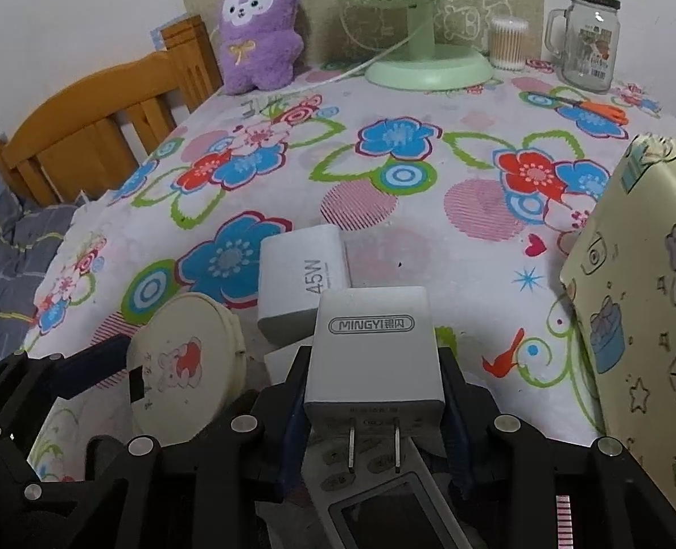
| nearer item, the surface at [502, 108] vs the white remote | white remote |
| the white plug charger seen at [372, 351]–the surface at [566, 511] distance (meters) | 0.10 |
